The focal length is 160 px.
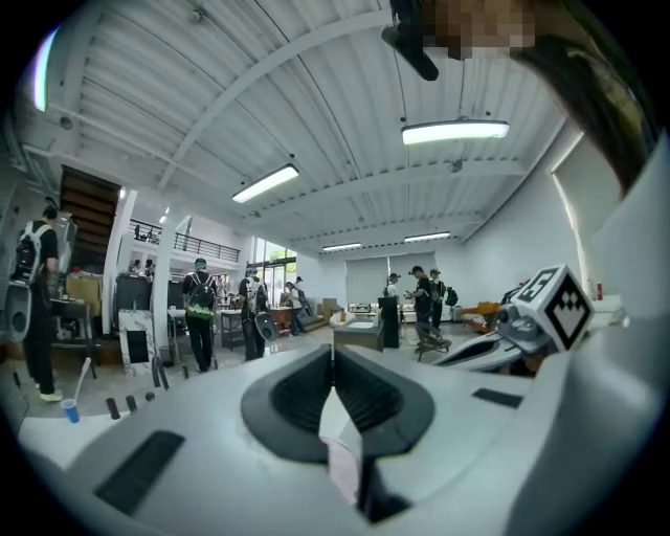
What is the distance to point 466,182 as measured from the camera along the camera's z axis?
2.029m

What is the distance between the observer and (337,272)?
17.167ft

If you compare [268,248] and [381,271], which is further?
[268,248]

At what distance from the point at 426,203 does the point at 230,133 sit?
3452 millimetres

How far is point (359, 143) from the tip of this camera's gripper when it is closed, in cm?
215.5

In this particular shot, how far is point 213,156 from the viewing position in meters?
1.519

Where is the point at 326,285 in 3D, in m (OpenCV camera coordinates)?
(-0.205, 0.628, 5.330)

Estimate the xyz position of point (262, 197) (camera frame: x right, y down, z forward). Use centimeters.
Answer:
(-126.5, -126.5, 258.3)

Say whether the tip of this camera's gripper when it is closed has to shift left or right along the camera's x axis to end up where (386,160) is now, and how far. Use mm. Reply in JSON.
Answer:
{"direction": "right", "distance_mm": 732}

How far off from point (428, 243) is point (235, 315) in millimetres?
5634

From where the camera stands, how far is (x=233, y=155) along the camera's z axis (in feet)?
5.215

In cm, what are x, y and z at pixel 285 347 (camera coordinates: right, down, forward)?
(-101.0, 173.5, 311.2)

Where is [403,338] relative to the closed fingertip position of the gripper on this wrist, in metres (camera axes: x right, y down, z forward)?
(1.727, 1.693, 3.327)

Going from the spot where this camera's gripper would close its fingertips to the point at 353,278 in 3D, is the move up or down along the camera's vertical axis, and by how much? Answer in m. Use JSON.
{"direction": "down", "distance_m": 0.345}

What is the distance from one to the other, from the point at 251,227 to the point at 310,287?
2853 millimetres

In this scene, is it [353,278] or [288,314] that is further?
[353,278]

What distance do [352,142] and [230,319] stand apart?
351.6 centimetres

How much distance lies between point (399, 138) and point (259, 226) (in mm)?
3531

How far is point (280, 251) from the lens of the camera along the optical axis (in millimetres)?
5488

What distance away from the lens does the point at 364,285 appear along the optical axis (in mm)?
5001

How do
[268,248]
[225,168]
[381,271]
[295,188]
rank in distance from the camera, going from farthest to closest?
[268,248] → [381,271] → [295,188] → [225,168]

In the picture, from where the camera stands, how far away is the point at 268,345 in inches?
121.22

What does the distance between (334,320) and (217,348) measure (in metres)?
3.440

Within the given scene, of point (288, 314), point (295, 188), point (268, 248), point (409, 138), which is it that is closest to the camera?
point (409, 138)

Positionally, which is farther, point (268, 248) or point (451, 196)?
point (268, 248)

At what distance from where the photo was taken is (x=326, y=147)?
1.641 metres

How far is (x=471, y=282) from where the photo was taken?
403.3 centimetres
